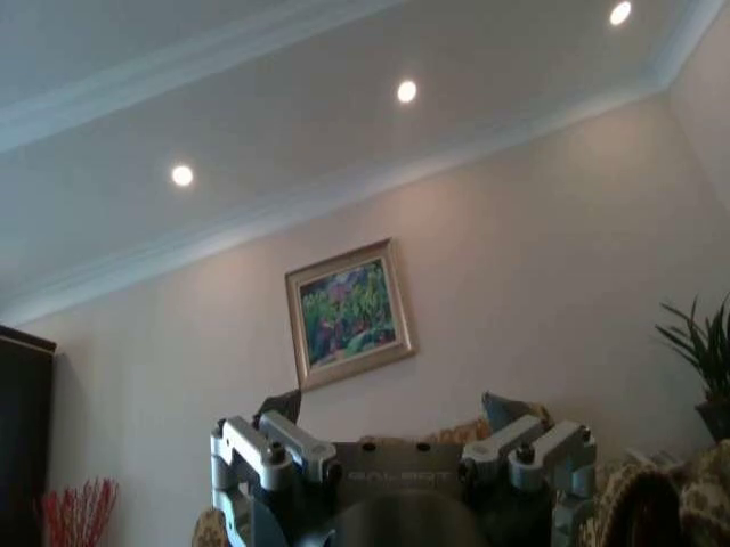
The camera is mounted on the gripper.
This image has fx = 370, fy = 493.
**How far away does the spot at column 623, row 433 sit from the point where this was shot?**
2146 millimeters.

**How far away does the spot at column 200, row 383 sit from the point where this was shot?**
2528 millimeters.

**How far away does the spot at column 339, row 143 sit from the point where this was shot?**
2551 millimeters.

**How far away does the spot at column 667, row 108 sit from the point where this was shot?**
2676 millimeters.

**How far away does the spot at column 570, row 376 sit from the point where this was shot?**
2269 millimeters.

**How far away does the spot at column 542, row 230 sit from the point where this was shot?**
2539 millimeters.

